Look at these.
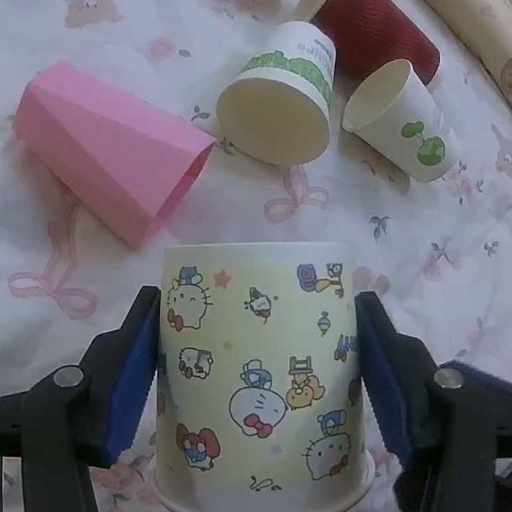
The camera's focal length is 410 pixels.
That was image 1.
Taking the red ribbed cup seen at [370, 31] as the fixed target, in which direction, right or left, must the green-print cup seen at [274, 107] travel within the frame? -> Right.
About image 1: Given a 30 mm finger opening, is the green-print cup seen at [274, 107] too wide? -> Yes.
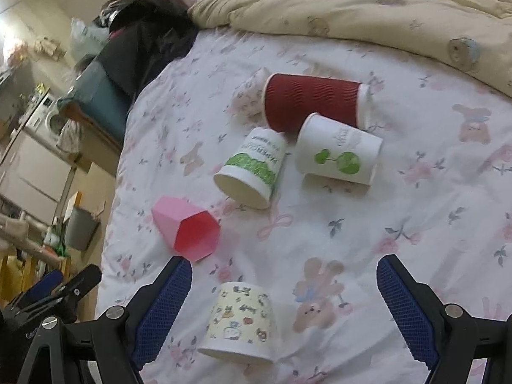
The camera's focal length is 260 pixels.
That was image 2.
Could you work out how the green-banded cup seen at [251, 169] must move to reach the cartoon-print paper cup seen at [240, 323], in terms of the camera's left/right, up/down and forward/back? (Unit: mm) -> Left 2 mm, down 135 mm and back 84 mm.
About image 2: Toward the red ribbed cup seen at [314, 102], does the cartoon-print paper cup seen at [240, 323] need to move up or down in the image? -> Up.
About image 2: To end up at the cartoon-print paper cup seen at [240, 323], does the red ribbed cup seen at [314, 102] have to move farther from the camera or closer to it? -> Closer.
